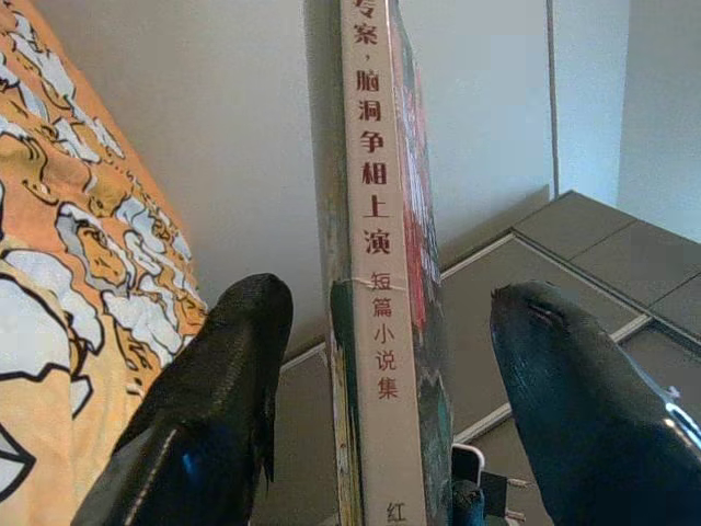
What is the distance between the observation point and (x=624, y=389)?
6.2 centimetres

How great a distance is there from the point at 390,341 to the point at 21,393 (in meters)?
0.379

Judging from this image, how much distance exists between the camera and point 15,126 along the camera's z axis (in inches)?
22.80

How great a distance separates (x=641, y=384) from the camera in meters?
0.062

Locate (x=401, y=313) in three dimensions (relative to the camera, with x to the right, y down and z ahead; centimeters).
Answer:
(0.8, 0.9, 7.7)

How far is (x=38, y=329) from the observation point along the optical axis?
0.384m

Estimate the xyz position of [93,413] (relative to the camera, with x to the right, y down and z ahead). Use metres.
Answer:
(-0.254, 0.146, 0.424)

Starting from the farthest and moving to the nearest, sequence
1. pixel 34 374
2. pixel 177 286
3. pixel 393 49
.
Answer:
pixel 177 286 → pixel 34 374 → pixel 393 49

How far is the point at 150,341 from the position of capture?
0.659 m

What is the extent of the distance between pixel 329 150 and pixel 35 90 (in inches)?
36.56

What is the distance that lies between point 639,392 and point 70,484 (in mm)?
414

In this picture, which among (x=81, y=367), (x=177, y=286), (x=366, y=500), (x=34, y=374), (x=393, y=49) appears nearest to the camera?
(x=366, y=500)

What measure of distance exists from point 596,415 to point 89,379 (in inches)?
19.71

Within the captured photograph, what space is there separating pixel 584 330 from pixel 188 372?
6.3cm

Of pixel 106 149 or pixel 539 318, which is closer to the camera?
pixel 539 318

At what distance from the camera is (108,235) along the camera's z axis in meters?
0.749

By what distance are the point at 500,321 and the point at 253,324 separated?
0.054 m

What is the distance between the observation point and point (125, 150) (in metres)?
1.162

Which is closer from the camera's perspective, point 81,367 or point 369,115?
point 369,115

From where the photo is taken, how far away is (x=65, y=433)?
1.177ft

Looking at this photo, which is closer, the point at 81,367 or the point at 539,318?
the point at 539,318

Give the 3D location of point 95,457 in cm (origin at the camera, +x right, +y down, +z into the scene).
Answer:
(-23.5, 17.6, 39.7)

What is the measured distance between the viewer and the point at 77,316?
492 millimetres
